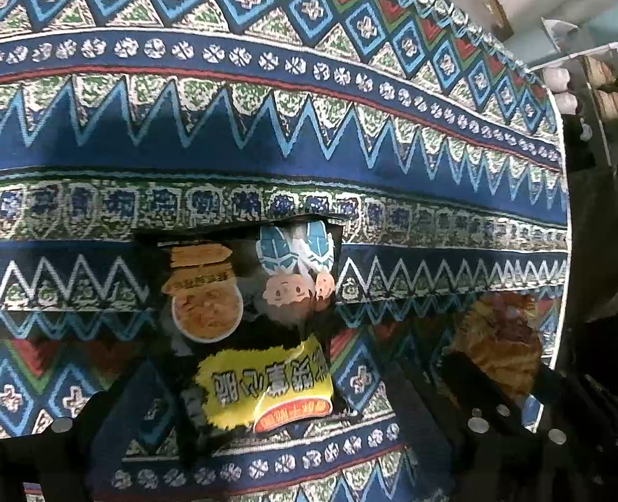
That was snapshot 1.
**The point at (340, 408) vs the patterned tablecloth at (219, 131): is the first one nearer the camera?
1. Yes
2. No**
2. No

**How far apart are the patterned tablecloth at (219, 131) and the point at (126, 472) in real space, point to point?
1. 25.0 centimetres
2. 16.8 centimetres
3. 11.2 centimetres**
2. 16.8 centimetres

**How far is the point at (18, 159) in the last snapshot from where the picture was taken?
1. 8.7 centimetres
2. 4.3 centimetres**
1. 8.7 centimetres

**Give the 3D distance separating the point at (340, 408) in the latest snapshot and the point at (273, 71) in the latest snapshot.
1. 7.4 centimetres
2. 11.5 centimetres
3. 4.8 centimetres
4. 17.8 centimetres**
4. 17.8 centimetres

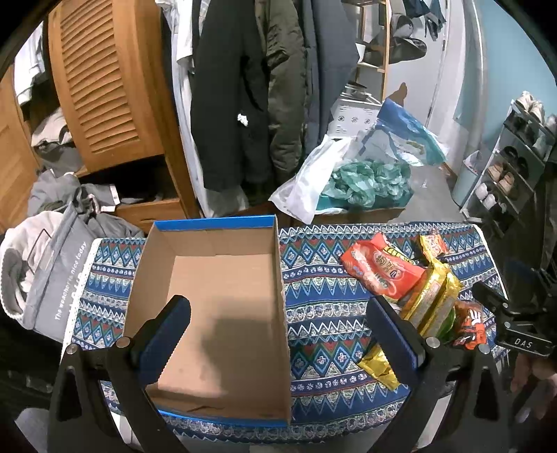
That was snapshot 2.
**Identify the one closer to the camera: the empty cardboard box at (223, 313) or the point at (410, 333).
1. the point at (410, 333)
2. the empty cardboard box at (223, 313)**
1. the point at (410, 333)

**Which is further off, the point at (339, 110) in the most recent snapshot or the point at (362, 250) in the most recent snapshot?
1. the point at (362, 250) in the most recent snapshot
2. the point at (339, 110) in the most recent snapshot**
2. the point at (339, 110) in the most recent snapshot

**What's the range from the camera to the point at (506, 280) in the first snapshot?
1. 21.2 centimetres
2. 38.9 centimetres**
1. 21.2 centimetres

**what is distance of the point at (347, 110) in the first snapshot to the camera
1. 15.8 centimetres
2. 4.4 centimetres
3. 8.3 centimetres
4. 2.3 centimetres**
1. 15.8 centimetres

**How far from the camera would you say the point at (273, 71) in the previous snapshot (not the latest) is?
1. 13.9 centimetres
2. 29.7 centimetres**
1. 13.9 centimetres

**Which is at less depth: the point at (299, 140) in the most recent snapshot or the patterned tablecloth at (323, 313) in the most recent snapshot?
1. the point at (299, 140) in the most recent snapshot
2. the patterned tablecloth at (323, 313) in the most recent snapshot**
2. the patterned tablecloth at (323, 313) in the most recent snapshot

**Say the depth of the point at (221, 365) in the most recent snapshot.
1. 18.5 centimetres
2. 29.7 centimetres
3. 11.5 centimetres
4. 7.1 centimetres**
2. 29.7 centimetres

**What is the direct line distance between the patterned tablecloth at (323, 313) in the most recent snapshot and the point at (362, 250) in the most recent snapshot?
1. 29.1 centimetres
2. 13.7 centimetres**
2. 13.7 centimetres

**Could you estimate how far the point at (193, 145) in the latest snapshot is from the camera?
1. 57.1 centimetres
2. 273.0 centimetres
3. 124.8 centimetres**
1. 57.1 centimetres

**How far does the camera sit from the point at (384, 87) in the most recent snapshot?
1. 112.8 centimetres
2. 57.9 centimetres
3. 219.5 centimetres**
2. 57.9 centimetres

